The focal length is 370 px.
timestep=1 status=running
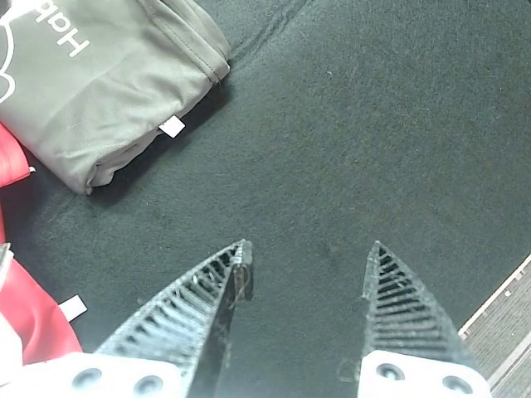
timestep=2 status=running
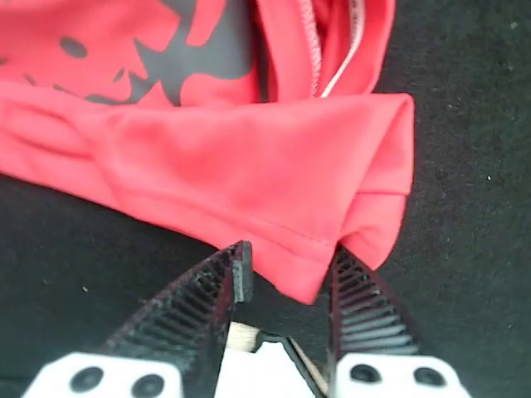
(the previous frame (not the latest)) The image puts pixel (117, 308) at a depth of 29.7 cm.
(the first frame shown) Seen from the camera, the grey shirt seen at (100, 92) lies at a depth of 29.0 cm.
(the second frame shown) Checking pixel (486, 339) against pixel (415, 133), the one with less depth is pixel (415, 133).
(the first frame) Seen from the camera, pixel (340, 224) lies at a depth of 31.4 cm.
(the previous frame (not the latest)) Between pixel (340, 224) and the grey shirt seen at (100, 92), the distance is 21.7 cm.
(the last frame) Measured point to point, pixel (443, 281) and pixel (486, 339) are 4.8 cm apart.
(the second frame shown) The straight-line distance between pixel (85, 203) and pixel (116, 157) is 4.4 cm.
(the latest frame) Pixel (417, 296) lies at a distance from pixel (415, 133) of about 8.7 cm.
